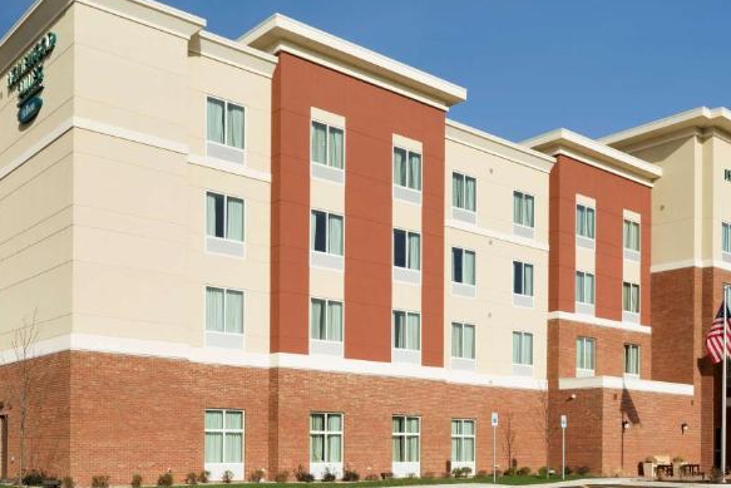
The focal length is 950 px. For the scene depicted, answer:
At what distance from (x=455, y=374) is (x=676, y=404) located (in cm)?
1315

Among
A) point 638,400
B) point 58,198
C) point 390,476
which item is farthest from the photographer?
point 638,400

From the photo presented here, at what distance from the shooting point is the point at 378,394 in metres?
37.5

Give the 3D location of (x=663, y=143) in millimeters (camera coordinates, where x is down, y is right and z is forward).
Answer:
(-5556, 16506, 51653)

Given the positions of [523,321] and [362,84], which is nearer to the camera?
[362,84]

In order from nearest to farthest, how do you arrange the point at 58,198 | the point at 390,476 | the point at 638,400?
the point at 58,198 → the point at 390,476 → the point at 638,400

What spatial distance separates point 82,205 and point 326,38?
11495 mm

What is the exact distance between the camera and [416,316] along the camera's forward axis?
39.8m

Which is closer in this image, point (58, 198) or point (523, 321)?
point (58, 198)

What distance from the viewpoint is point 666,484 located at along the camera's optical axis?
38601 millimetres

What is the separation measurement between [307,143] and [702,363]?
84.3 feet

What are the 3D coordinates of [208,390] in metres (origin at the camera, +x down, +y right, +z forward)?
(5.11, -5.43, 33.11)

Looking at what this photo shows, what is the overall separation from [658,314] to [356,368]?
2147 cm

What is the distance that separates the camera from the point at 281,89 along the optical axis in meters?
35.8

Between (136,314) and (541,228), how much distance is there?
22435 mm

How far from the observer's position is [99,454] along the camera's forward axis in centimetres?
2976

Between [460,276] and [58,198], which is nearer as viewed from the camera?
[58,198]

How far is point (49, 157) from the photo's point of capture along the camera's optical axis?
32493mm

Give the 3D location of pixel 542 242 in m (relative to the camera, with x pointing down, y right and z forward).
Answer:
(-0.06, 8.78, 46.51)

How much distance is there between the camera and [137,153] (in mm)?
32007

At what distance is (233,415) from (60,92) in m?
12.4

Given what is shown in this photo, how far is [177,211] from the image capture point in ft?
108

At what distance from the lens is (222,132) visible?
34830 mm
